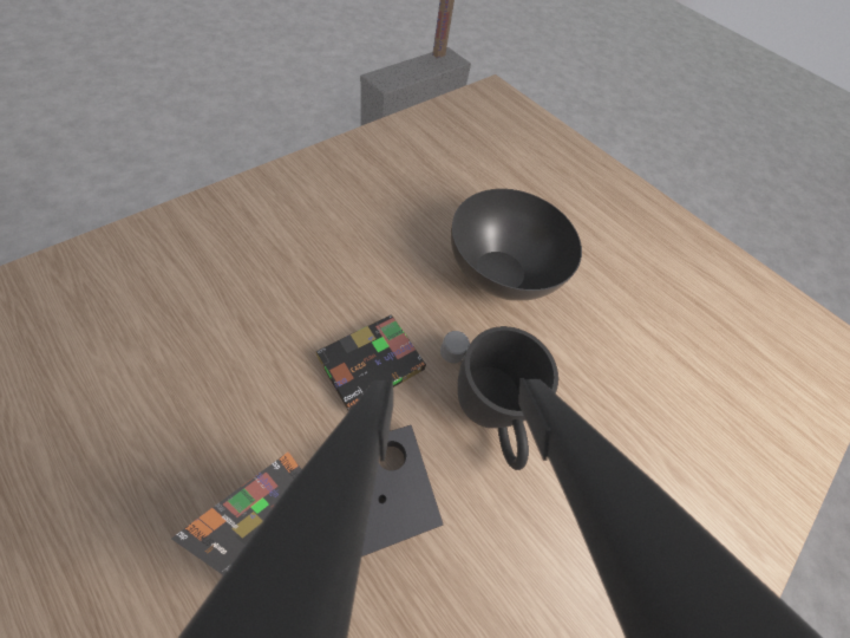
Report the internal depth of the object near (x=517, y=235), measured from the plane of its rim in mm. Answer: 66 millimetres
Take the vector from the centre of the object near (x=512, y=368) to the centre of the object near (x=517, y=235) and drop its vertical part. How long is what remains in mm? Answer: 170 millimetres
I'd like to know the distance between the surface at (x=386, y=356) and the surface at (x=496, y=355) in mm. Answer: 116 millimetres
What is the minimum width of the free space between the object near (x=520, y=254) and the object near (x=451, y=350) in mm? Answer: 54 millimetres
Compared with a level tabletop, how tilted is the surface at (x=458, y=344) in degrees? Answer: 0°
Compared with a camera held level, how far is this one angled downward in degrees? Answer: 59°
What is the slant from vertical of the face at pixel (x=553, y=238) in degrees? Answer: 28°
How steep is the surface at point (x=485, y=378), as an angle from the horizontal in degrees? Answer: 0°
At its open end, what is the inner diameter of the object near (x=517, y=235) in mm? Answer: 150 millimetres
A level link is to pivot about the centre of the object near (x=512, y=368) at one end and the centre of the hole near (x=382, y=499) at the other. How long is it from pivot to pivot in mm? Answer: 152 millimetres
